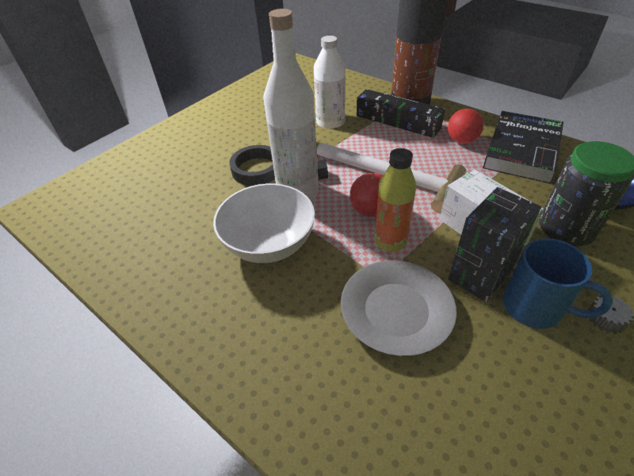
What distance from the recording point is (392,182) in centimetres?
57.0

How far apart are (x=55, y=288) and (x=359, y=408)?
1491 mm

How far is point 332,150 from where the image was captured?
81.1 cm

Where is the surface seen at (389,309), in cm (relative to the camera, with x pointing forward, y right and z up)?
(57.9, 10.0, -9.9)

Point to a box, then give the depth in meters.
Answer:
(492, 242), 0.516 meters

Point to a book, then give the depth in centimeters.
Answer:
[525,147], 78.3 centimeters

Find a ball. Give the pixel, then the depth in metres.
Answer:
(465, 126), 0.799 metres

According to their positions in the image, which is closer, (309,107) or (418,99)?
(309,107)

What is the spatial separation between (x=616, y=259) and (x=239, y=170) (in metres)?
0.629

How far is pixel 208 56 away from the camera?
1.712 metres

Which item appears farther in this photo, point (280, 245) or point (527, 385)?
point (280, 245)

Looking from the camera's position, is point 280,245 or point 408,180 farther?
point 280,245

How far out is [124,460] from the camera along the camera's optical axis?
3.766 feet

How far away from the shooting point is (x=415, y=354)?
1.699ft

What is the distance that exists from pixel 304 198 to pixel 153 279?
0.862ft

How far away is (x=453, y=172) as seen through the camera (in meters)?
0.744

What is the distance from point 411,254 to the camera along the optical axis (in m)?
0.652

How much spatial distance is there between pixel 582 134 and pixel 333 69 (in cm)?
184.1

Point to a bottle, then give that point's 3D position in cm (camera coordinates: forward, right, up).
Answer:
(290, 112), at (61.5, -3.9, 18.4)

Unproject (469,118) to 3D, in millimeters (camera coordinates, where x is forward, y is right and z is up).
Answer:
(797, 289, 226)

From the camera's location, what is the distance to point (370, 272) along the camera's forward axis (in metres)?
0.613
